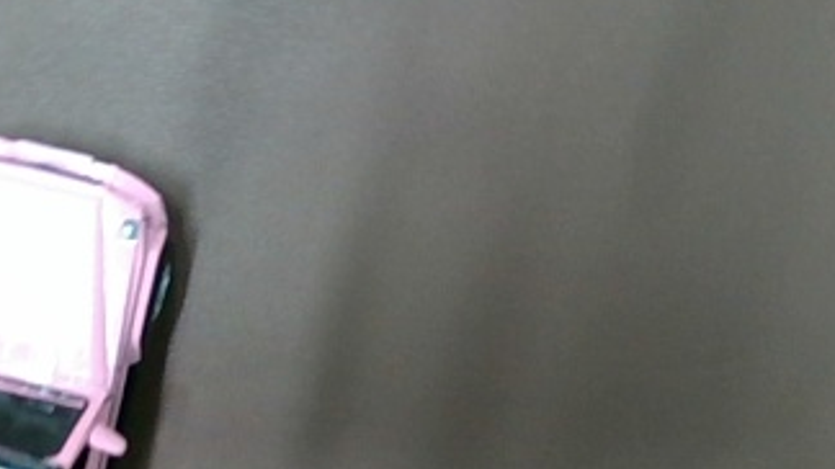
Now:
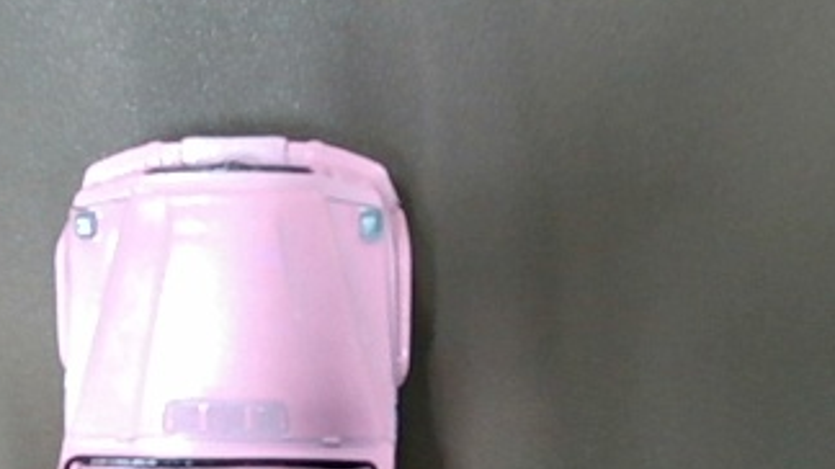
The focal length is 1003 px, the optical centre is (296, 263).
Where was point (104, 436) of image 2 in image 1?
moved
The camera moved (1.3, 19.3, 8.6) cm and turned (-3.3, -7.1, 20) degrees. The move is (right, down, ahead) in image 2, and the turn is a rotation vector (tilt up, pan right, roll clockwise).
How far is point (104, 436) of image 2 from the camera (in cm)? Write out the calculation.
In image 1: it moved, so can't triangulate
Depth ≈ 13.6 cm
